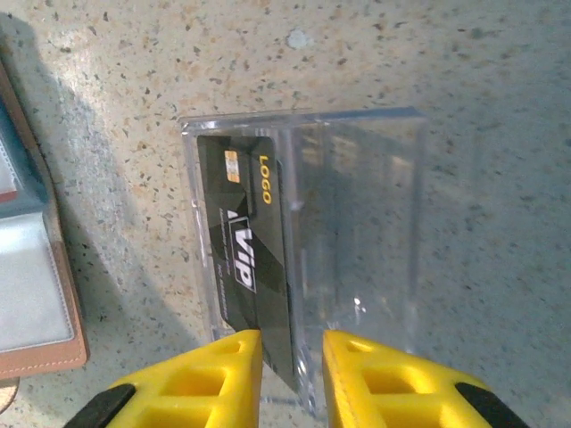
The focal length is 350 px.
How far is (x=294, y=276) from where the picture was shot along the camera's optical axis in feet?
0.375

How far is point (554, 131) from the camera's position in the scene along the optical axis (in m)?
0.147

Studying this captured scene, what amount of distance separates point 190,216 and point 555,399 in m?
0.216

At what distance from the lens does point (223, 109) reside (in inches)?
5.78

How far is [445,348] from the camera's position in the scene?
7.08 inches

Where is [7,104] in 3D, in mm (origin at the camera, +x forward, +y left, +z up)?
(143, 116, 47)

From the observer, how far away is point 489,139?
14.9 centimetres

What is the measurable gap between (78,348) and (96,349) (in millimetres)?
27

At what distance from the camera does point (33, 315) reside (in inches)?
6.17

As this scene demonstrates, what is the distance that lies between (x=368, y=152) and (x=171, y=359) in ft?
0.375

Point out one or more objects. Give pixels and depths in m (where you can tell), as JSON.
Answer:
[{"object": "clear plastic tray", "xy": [357, 232]}, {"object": "black credit card", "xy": [244, 259], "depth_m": 0.133}]

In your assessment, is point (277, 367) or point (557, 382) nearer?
point (277, 367)

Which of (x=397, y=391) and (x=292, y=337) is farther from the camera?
(x=292, y=337)

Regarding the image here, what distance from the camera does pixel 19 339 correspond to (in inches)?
6.22

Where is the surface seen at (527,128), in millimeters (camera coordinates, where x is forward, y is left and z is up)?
(147, -103, 38)

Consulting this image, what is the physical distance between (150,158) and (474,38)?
0.469 feet

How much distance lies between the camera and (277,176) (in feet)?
0.345

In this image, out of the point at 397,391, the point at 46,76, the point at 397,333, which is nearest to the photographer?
the point at 397,391
